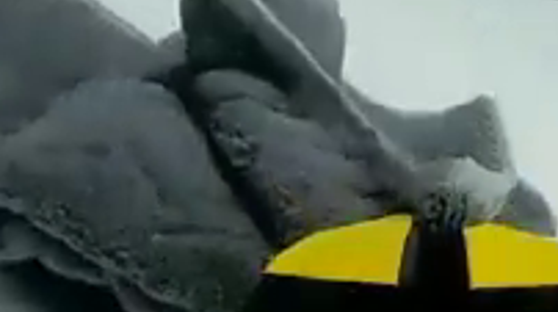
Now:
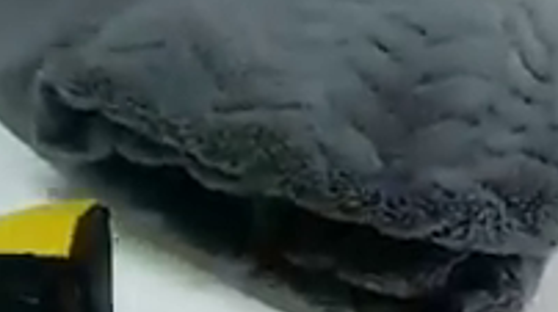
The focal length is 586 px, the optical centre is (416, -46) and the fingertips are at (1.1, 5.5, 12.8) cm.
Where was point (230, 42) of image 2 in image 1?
[182, 158]
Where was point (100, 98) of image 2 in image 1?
[28, 202]
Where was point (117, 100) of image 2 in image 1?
[46, 208]
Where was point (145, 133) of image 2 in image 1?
[75, 249]
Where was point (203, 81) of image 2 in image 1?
[148, 196]
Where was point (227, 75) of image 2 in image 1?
[176, 192]
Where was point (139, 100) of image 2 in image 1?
[72, 212]
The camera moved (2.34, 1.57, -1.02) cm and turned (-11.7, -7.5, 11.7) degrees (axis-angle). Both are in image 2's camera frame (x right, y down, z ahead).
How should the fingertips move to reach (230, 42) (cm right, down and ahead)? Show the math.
Same point in image 1: (182, 158)
Lens distortion: too large to triangulate
Depth by eye ≈ 17.3 cm
Right of the camera ≈ -5.7 cm
Down from the camera ≈ 2.7 cm
Offset = (right, down, depth) - fingertips = (-5.7, 2.7, 17.3) - (1.1, 5.5, 12.8) = (-6.8, -2.8, 4.5) cm
Would closing now pinch that exact spot? no
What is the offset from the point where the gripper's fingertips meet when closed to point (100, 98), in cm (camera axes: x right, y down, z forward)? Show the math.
Same point in image 1: (28, 202)
Lens distortion: too large to triangulate
Depth by eye ≈ 14.7 cm
Right of the camera ≈ -9.1 cm
Down from the camera ≈ 4.1 cm
Offset = (right, down, depth) - fingertips = (-9.1, 4.1, 14.7) - (1.1, 5.5, 12.8) = (-10.2, -1.4, 1.9) cm
Would closing now pinch that exact spot? no
